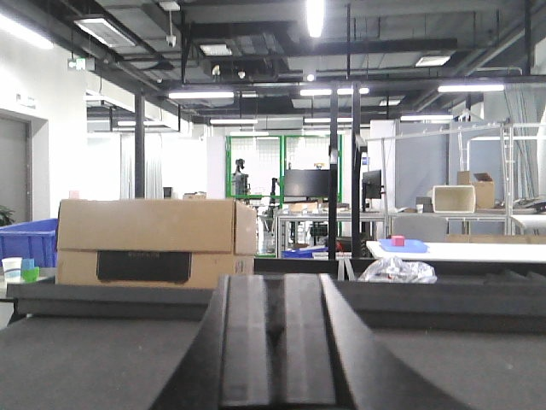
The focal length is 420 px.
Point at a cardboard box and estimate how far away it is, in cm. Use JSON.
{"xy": [137, 243], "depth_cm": 103.5}
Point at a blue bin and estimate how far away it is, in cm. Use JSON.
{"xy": [27, 239], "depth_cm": 162.4}
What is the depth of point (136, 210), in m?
1.04
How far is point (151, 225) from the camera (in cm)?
103.2
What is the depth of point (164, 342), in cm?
87.1
